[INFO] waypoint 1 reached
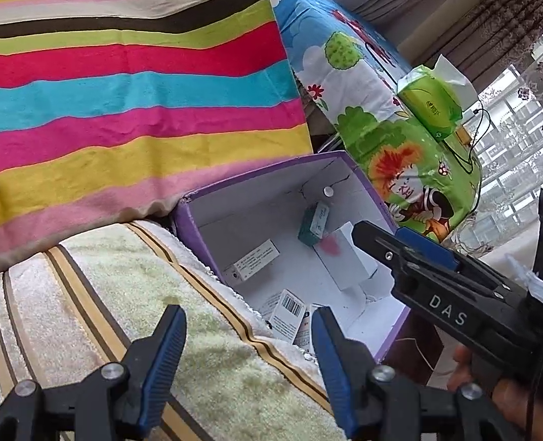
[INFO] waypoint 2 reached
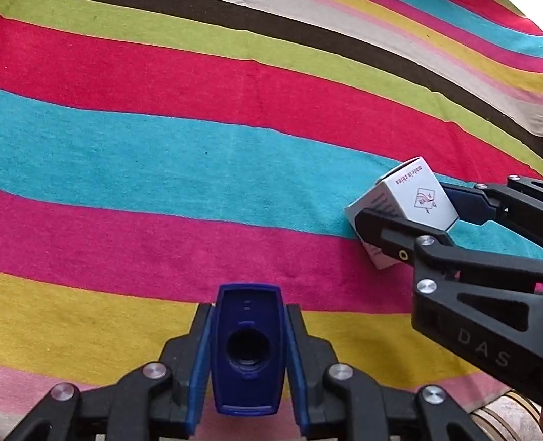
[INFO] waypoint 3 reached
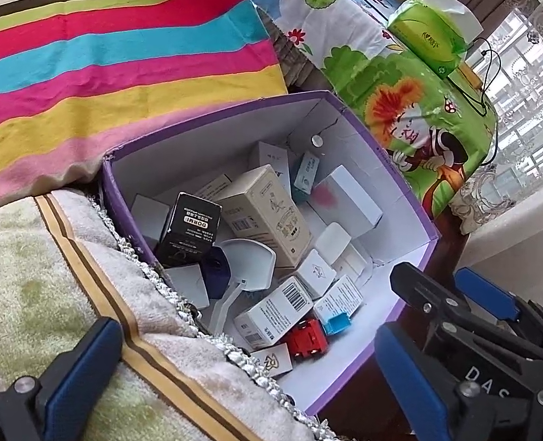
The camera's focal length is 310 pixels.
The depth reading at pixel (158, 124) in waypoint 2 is 16.3 centimetres.
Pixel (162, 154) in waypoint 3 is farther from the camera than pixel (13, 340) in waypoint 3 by 17.6 centimetres.
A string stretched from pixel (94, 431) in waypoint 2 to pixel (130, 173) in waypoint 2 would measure 12.2 centimetres.
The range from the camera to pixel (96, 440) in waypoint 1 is 4.7 centimetres.
